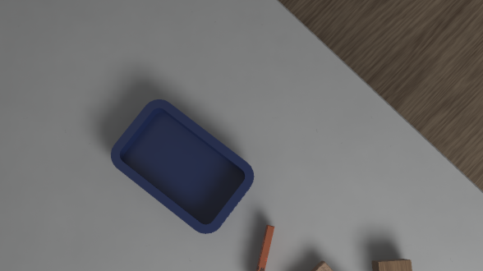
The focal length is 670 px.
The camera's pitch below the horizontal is 82 degrees.
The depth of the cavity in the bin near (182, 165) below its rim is 25mm.
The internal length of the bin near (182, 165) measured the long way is 114mm.
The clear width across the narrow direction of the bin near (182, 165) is 65mm.
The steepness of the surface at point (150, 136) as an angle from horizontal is 0 degrees.
